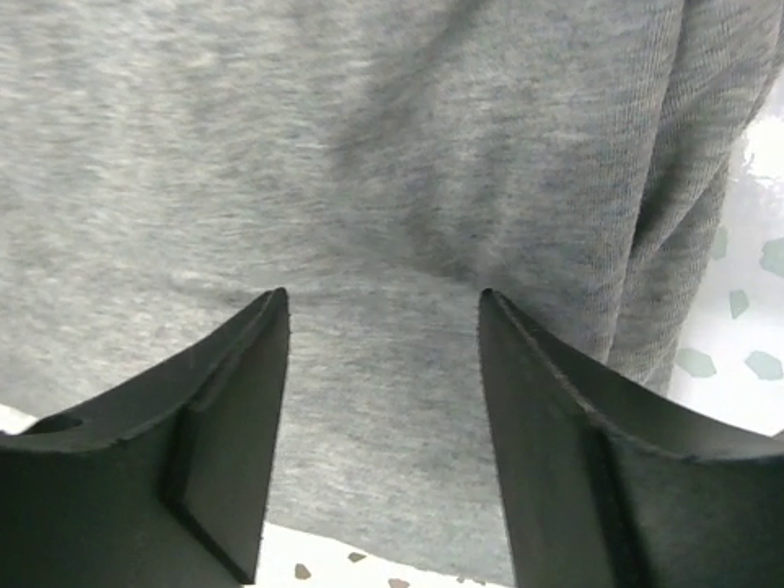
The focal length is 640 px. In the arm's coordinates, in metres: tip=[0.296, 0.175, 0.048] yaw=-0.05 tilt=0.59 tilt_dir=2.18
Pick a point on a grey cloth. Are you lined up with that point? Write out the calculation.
Grey cloth: at (184, 70)
Going straight down, the gripper lands at: (402, 279)
Offset right in the image ≈ -0.047 m
Offset up in the image ≈ 0.051 m
Image right, in the arm's axes = (cos(yaw), sin(yaw)) = (cos(-0.05), sin(-0.05)) = (0.999, -0.050)
Image up, in the arm's axes = (-sin(yaw), cos(yaw)) = (0.050, 0.999)
Move = offset right × image right + offset up × image up = -0.047 × (0.999, -0.050) + 0.051 × (0.050, 0.999) = (-0.044, 0.053) m
Target = tip + move = (0.296, 0.175) + (-0.044, 0.053) = (0.252, 0.228) m
Distance to move = √((-0.044)² + 0.053²) = 0.069 m
Lined up (within 0.02 m)? 0.069 ≥ 0.02, so no
